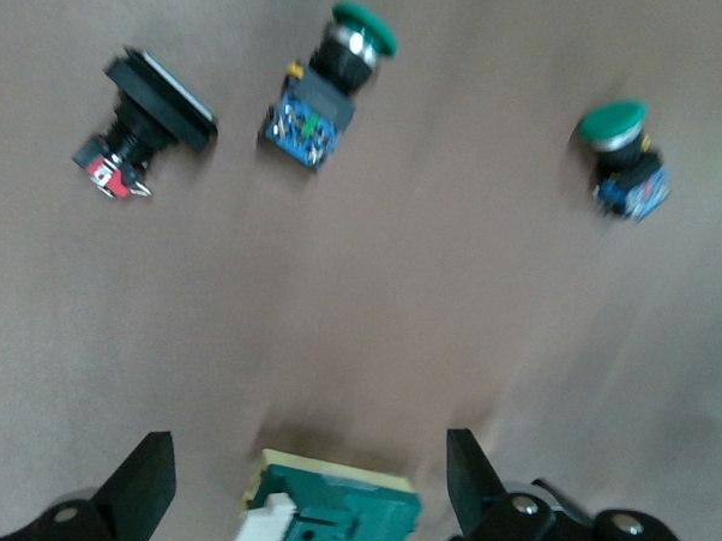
Q: Is the gripper to the left of the black square-faced button seen at (148, 124) in the image?
A: nope
Q: How much more must the gripper move forward for its fingers to be level with the black square-faced button seen at (148, 124)? (Unit: centimetres) Tell me briefly.
A: The black square-faced button seen at (148, 124): 5.8 cm.
Q: How big a vertical shift, in the gripper's frame, aims the gripper at the black square-faced button seen at (148, 124)? (Unit: centimetres) Answer in a sentence.
A: You need 11.9 cm up.
